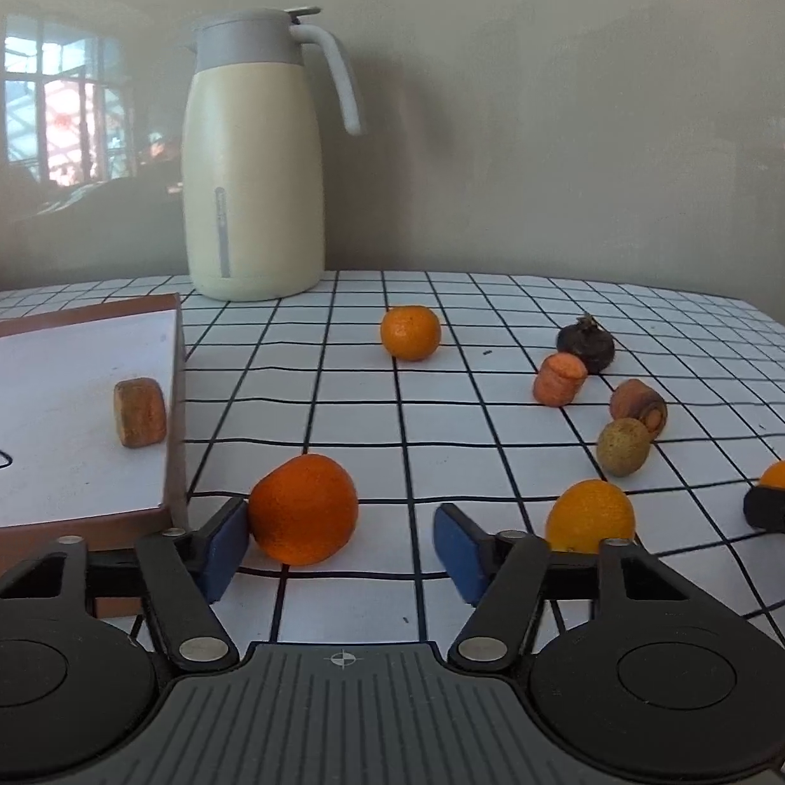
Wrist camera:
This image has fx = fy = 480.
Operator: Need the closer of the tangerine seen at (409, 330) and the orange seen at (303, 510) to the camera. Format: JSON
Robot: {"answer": "orange"}
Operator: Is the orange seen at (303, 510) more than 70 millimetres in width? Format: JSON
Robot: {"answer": false}
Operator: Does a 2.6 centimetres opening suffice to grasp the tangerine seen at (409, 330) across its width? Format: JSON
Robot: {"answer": false}
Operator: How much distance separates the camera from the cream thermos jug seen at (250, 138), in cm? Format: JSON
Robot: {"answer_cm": 35.0}
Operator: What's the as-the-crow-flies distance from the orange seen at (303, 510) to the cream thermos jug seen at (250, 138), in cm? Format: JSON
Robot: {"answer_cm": 33.0}
